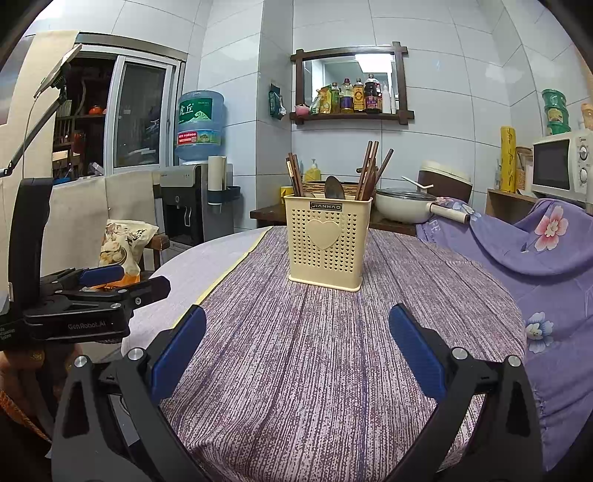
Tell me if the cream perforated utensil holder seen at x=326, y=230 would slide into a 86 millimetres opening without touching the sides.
No.
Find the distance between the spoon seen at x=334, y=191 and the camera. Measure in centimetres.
39.7 centimetres.
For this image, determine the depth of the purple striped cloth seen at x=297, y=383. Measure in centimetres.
19.5 centimetres.
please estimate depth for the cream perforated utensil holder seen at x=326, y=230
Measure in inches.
14.4 inches.
